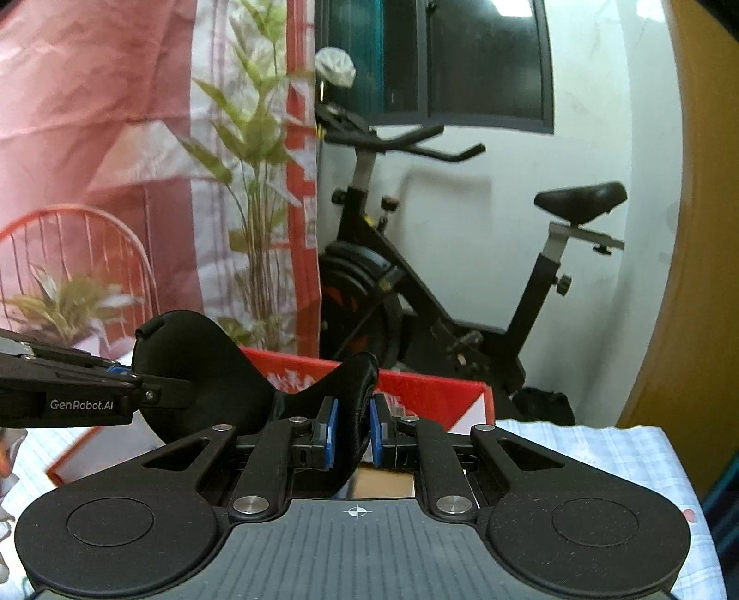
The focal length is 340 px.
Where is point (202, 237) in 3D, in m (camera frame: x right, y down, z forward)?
(-0.329, -0.184, 0.680)

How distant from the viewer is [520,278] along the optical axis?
1.050 metres

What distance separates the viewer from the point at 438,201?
112.4cm

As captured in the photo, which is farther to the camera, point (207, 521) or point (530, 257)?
point (530, 257)

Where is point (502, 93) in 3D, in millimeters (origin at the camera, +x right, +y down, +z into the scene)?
(537, -831, 961)

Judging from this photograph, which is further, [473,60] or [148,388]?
[473,60]

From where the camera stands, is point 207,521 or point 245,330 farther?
point 245,330

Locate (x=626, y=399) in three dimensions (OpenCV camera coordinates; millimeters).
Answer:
(610, 172, 581)

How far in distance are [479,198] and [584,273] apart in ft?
1.409

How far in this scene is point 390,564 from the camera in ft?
0.140

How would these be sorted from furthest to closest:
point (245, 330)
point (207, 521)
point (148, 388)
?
1. point (245, 330)
2. point (148, 388)
3. point (207, 521)

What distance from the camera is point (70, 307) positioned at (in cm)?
46.0

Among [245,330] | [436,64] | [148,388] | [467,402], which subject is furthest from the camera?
[436,64]

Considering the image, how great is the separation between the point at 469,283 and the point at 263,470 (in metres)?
1.176

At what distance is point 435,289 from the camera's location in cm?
122.6

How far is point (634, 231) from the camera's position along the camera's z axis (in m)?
0.714

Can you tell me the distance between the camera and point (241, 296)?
32.16 inches

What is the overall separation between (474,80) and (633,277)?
2.921 ft

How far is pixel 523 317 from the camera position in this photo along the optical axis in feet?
2.697

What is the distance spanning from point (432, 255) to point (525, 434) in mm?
890

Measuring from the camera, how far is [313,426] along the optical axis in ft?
0.326

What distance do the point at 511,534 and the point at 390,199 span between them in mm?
974

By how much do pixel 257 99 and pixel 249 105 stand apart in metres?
0.029
